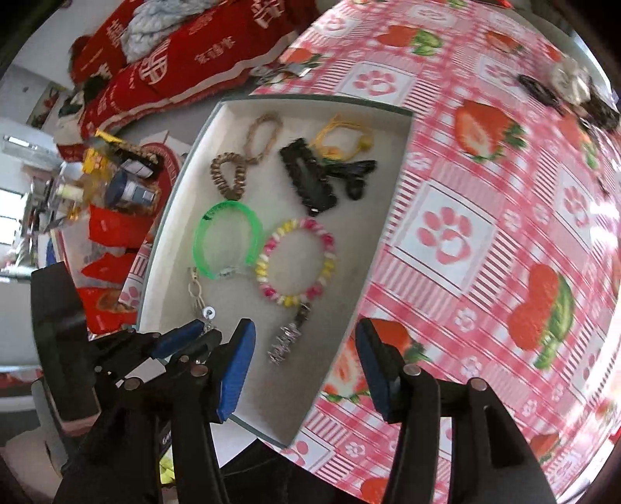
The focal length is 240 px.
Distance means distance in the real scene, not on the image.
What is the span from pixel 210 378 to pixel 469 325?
0.589 feet

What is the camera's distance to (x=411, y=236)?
0.17 meters

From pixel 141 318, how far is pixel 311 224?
0.22 meters

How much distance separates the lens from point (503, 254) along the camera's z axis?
144 millimetres

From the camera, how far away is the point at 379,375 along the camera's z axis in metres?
0.08

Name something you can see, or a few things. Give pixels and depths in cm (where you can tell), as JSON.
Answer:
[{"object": "star clip", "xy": [289, 335], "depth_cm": 19.0}, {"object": "tray", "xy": [392, 182]}]

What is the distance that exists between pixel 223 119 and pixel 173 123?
1.30 meters

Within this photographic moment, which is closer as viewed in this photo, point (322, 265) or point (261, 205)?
point (322, 265)

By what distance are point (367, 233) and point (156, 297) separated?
0.24m

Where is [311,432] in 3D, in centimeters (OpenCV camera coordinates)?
(0.7, 15.6, 18.4)

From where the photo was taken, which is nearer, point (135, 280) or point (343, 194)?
point (343, 194)

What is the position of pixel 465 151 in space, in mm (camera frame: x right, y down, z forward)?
(144, -101, 159)

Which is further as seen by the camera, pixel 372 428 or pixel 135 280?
pixel 135 280

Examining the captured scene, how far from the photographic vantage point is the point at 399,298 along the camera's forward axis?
172 millimetres

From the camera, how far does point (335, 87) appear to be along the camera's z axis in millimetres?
208

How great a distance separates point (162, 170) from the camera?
586 mm

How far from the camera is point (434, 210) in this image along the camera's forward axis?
0.17 m

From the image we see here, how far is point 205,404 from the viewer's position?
6.4cm
